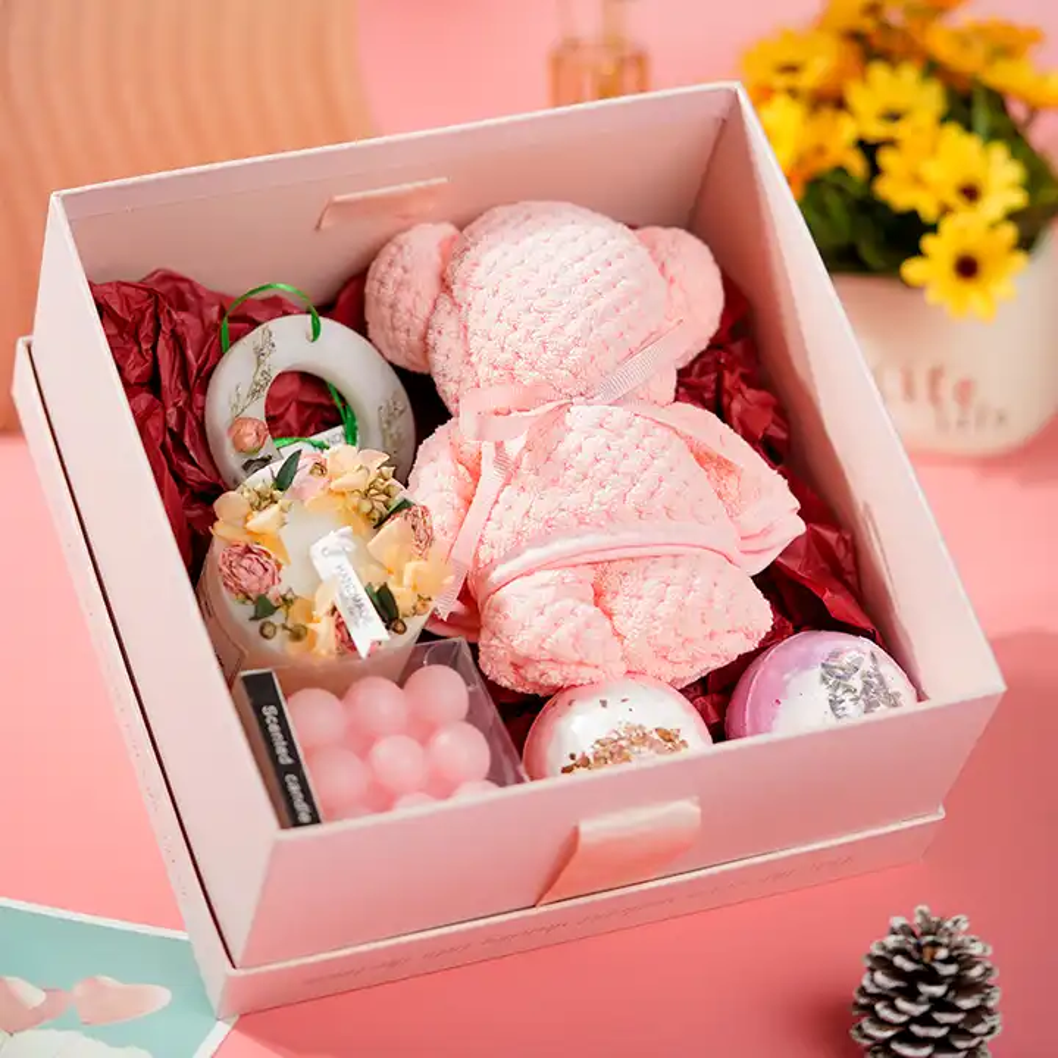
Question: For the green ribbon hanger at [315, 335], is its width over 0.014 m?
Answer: yes

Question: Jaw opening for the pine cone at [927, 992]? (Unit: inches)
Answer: 1.7 in wide.

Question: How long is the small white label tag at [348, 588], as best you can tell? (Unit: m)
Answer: Looks like 0.035 m.

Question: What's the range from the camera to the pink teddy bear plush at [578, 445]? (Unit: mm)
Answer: About 766 mm from the camera.

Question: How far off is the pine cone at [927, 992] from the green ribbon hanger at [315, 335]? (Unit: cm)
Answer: Close to 28.6 cm.

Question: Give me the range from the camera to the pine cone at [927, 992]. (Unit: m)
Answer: About 0.705 m from the camera.

